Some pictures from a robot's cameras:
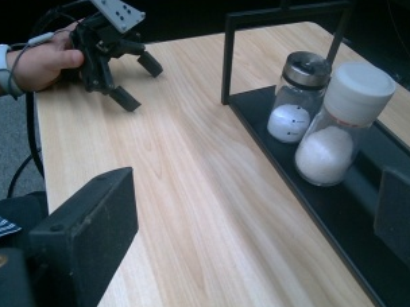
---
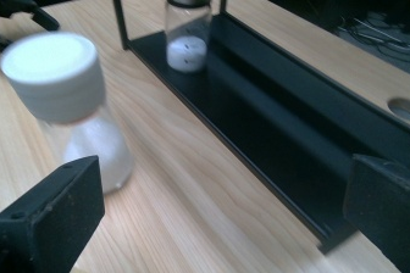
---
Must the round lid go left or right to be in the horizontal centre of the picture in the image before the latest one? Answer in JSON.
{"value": "left"}

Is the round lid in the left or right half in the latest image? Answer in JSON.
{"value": "left"}

